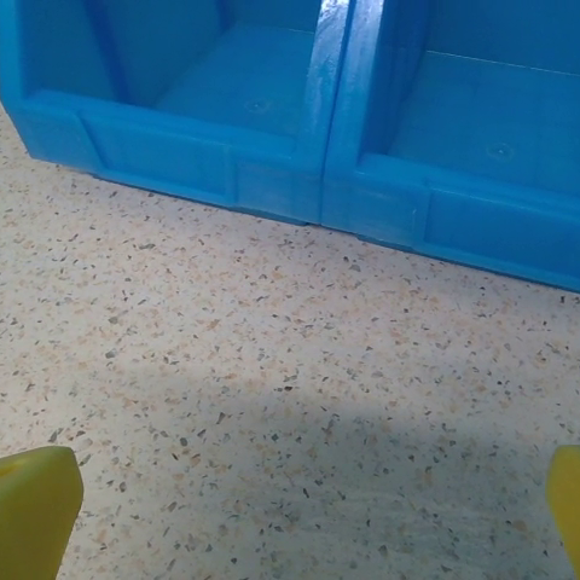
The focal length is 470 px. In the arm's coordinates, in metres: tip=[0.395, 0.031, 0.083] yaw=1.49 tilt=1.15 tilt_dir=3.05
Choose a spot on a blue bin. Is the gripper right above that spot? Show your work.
Blue bin: pixel (197, 99)
Spot straight below the gripper: (305, 551)
Gap right in the image ≈ -0.070 m
Gap up in the image ≈ 0.262 m
Image right, in the arm's axes = (cos(yaw), sin(yaw)) = (cos(1.49), sin(1.49)) = (0.081, 0.997)
Image up, in the arm's axes = (-sin(yaw), cos(yaw)) = (-0.997, 0.081)
Move = gap right × image right + gap up × image up = -0.070 × (0.081, 0.997) + 0.262 × (-0.997, 0.081) = (-0.267, -0.049) m
Goal = tip + move = (0.395, 0.031) + (-0.267, -0.049) = (0.128, -0.018) m
Length of the move = √((-0.267)² + (-0.049)²) = 0.271 m
Lined up (within 0.02 m)? 0.271 ≥ 0.02, so no
